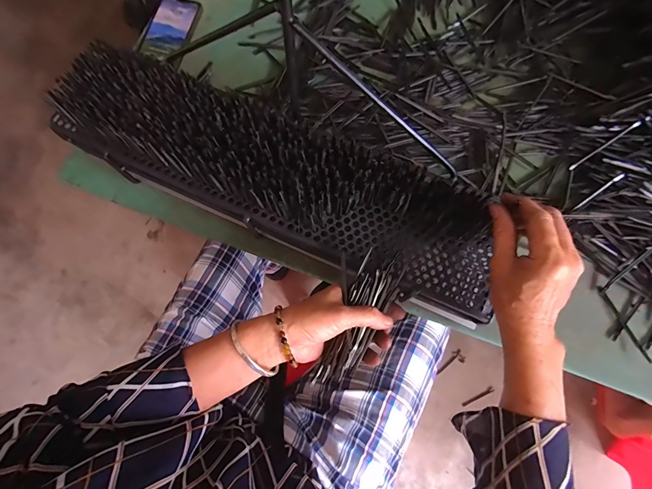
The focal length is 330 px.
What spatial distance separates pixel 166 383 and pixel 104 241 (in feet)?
3.59

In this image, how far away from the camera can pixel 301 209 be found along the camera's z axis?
363 millimetres

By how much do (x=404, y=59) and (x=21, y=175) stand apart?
1.45 m

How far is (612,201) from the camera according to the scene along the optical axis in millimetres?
459

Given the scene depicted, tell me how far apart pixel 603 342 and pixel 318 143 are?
0.46 metres

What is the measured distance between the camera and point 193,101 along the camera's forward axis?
39.6 cm

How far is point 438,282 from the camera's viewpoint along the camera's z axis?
1.276 feet

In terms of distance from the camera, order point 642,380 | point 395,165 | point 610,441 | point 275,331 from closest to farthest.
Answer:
point 275,331, point 395,165, point 642,380, point 610,441

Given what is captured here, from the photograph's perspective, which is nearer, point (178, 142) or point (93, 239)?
point (178, 142)

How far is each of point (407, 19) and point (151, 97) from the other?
1.453 ft

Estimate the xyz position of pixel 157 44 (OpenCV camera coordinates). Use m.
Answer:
(-0.293, -0.347, 0.569)

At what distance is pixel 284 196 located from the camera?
0.37m

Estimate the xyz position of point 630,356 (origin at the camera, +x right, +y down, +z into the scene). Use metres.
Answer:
(0.395, 0.145, 0.424)

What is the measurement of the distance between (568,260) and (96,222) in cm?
137.1

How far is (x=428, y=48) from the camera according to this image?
1.771 feet

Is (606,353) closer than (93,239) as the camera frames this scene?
Yes

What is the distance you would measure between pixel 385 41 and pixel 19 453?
2.130 feet

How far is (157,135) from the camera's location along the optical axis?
391mm

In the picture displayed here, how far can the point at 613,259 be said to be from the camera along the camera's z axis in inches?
17.92

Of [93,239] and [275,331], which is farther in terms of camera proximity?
[93,239]

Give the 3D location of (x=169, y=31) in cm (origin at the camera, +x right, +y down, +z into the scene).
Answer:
(-27.1, -36.8, 56.7)

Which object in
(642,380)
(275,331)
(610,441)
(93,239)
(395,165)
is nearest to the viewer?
(275,331)

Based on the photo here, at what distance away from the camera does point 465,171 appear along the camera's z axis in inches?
18.99
